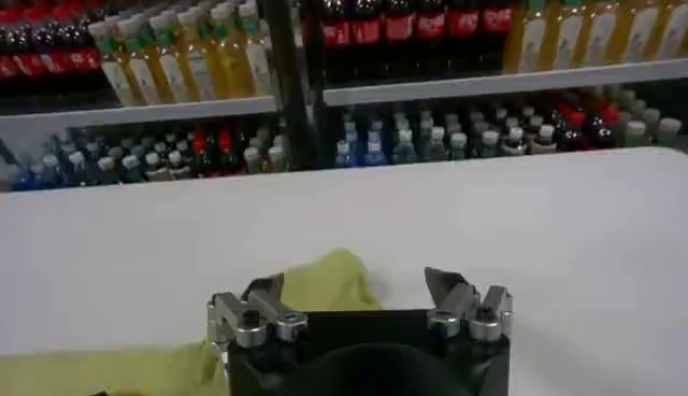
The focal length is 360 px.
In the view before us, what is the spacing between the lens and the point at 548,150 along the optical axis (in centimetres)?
86.9

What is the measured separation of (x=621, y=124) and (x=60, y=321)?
1121mm

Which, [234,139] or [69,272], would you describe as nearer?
[69,272]

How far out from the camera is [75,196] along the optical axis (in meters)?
0.414

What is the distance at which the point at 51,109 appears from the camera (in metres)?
0.909

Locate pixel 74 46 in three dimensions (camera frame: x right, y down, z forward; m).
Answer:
(-0.650, -0.375, 0.837)

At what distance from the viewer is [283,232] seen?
32.6 cm

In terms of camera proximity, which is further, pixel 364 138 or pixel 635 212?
pixel 364 138

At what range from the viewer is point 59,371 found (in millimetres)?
230

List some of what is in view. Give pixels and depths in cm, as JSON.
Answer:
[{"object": "shirt", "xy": [324, 282], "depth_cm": 26.7}]

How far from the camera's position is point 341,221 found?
0.333 metres

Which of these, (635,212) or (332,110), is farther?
(332,110)

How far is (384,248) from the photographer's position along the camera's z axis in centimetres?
29.8

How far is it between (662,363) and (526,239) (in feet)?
0.375

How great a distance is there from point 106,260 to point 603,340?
1.270 ft

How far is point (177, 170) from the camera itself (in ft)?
3.198

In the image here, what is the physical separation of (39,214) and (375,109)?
2.760 feet

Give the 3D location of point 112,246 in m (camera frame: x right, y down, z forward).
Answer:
(-0.222, 0.039, 0.332)
